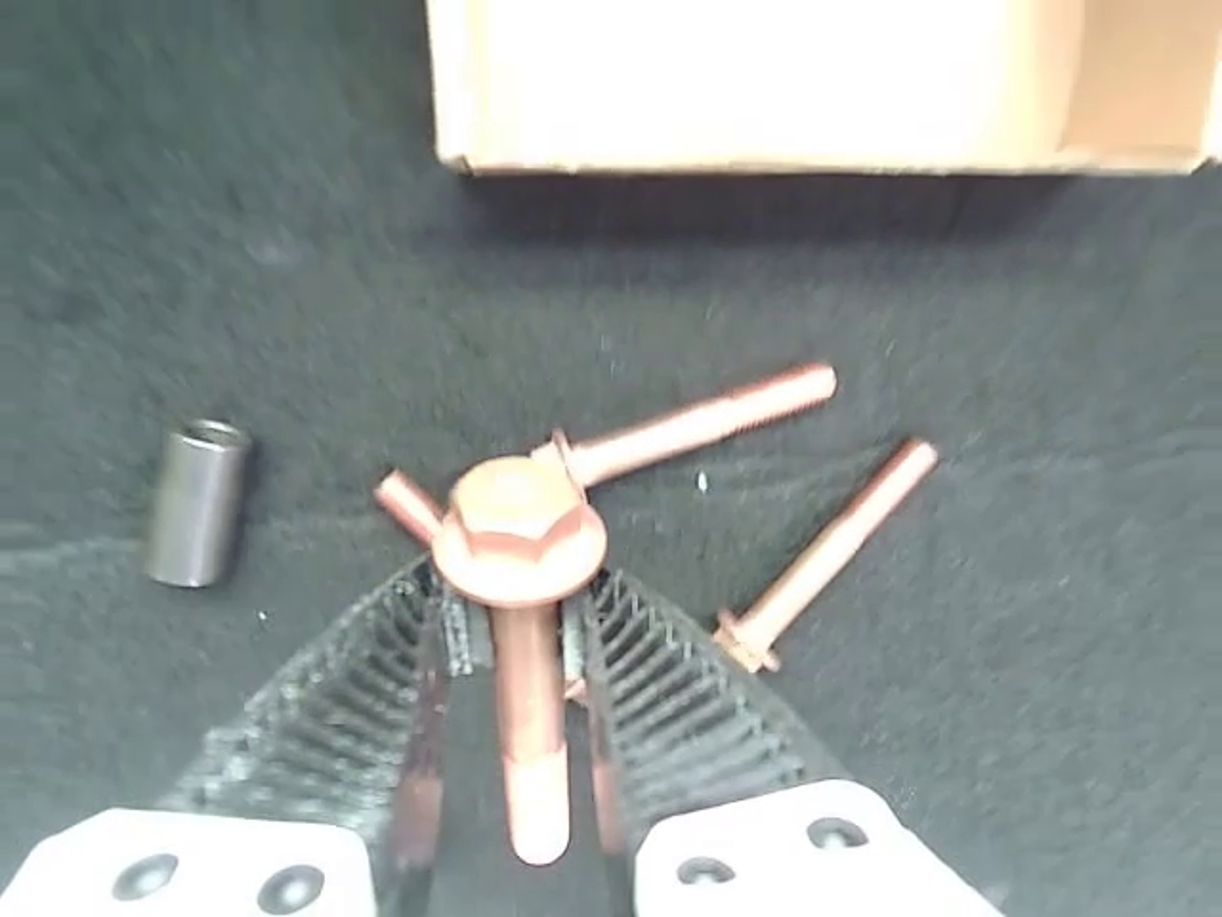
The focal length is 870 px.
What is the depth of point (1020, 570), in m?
0.217
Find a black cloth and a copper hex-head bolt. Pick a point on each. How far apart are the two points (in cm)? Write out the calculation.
Black cloth: at (243, 243), depth ≈ 17.8 cm
Copper hex-head bolt: at (596, 459), depth ≈ 19.1 cm
Offset across the image ≈ 8.5 cm
Depth offset = 19.1 − 17.8 = 1.3 cm
Straight-line distance = √(offset across the image² + depth offset²) = √(8.5² + 1.3²) = 8.6 cm
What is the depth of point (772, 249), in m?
0.189
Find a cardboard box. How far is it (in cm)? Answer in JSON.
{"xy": [545, 85], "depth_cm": 16.9}
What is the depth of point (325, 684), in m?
0.096
